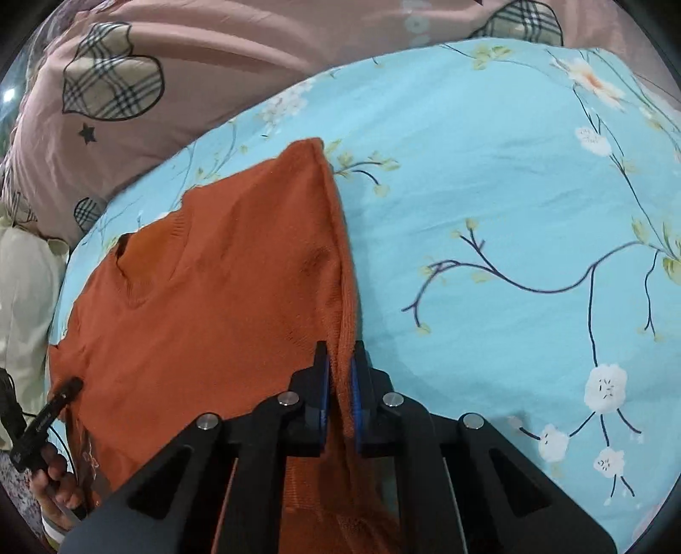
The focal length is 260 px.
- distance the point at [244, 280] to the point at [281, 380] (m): 0.066
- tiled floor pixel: tiled floor not visible
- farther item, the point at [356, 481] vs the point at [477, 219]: point at [477, 219]
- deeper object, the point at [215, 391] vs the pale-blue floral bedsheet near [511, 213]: point at [215, 391]
